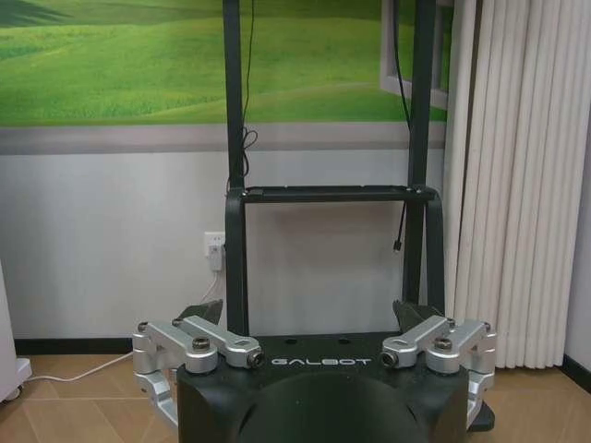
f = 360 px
- Checking: how far is pixel (403, 173) from my camera right now? Use mm. Roughly is fine.
= 1147
- How far are pixel (309, 80) and pixel (119, 324) from each other? Use mm. Roughly is fine.
= 1023
- dist pixel (105, 169) to pixel (456, 222)? Use mm. Roughly is fine.
= 1078
